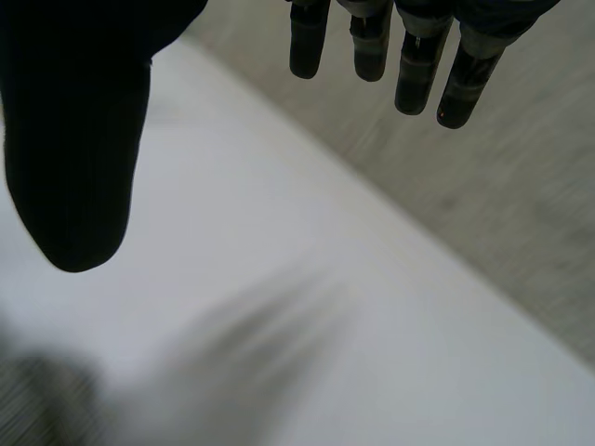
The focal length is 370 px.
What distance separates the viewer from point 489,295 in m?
0.61

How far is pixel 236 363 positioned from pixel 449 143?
20.22 inches

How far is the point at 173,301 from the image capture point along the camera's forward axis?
1.145ft

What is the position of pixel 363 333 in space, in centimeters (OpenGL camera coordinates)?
(8.3, -13.5, -43.5)

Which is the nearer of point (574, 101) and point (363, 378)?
point (363, 378)

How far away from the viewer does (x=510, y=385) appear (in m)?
0.48

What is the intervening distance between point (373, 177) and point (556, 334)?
0.41 metres

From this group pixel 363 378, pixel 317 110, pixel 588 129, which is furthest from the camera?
pixel 317 110

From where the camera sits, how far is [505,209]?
1.991ft

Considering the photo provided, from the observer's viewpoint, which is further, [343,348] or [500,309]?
[500,309]

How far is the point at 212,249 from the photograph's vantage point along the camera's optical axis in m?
0.42

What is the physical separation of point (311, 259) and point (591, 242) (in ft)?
1.44

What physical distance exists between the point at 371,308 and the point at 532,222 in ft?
1.09

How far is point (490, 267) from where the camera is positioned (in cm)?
63.6

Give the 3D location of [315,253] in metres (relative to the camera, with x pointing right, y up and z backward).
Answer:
(0.029, -0.045, -0.492)

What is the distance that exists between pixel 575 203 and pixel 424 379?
0.38 metres

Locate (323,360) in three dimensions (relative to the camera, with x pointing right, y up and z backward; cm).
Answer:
(3.0, -14.6, -37.7)

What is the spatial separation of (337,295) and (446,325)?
17.5cm

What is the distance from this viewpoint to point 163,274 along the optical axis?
0.37 meters

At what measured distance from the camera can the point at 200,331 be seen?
336 millimetres

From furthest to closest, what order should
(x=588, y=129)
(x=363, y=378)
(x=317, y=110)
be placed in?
1. (x=317, y=110)
2. (x=588, y=129)
3. (x=363, y=378)

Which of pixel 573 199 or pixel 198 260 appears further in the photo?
pixel 573 199

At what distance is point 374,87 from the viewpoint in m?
0.68
